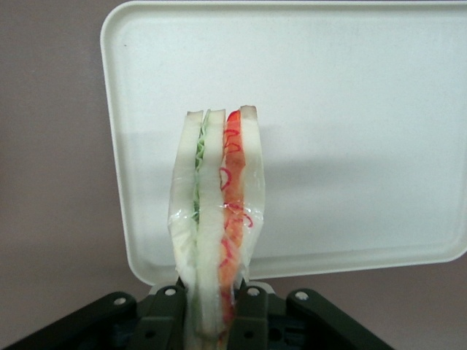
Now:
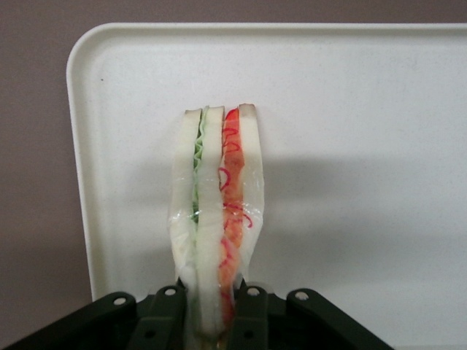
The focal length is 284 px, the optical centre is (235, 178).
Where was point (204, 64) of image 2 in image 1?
[203, 33]
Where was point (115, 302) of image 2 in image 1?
on the gripper
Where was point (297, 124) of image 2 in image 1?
[274, 78]
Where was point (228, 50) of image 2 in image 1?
[220, 22]
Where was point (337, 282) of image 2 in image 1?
[308, 200]
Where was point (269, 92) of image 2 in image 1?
[252, 54]
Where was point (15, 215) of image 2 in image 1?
[57, 156]
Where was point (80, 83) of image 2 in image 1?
[109, 48]
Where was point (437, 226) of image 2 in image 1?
[379, 154]
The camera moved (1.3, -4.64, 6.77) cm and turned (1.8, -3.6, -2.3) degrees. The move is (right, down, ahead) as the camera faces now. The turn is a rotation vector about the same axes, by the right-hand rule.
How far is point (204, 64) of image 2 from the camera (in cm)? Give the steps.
In image 1: (203, 33)
Lens distortion: small
Without the rotation = (203, 33) rotated by (-1.8, 3.6, 2.3) degrees = (227, 44)
Parallax in x = 227 - 204 = 23 px
Pixels from centre = 227 - 235 = -8 px
Depth = (focal length * move right - pixels from centre * move ahead) / parallax = (284 * 1.3 - (-8) * 6.77) / 23 = (369.2 - (-54.16)) / 23 = 423.36 / 23 = 18.4 cm
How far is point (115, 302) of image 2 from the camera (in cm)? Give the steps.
In image 1: it moves with the camera, so can't triangulate
Depth: about 10.9 cm
